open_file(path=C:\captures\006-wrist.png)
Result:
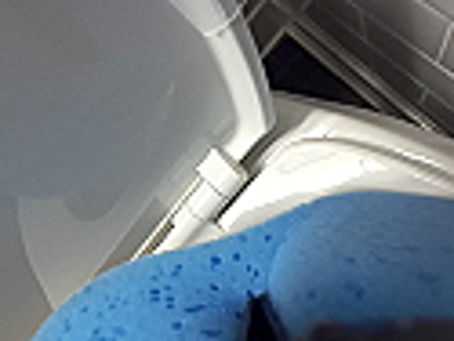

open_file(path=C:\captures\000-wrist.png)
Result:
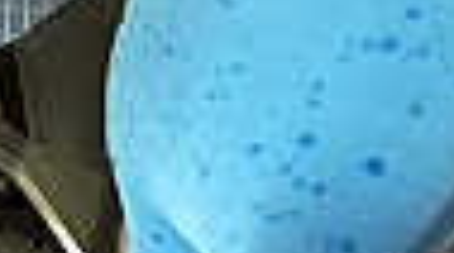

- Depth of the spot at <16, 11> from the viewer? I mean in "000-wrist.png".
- 30.3 inches
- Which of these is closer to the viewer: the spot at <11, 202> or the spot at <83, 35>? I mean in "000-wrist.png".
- the spot at <11, 202>
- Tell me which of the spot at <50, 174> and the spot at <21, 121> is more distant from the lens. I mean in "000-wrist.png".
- the spot at <21, 121>
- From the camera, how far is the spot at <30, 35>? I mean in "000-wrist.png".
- 21.1 inches
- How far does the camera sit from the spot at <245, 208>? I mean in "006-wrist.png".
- 8.2 inches
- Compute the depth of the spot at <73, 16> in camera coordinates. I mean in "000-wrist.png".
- 20.1 inches
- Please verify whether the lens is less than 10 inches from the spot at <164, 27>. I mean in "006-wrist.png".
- yes
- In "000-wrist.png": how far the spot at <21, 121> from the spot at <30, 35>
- 4.8 inches
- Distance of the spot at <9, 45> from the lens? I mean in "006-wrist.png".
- 4.4 inches
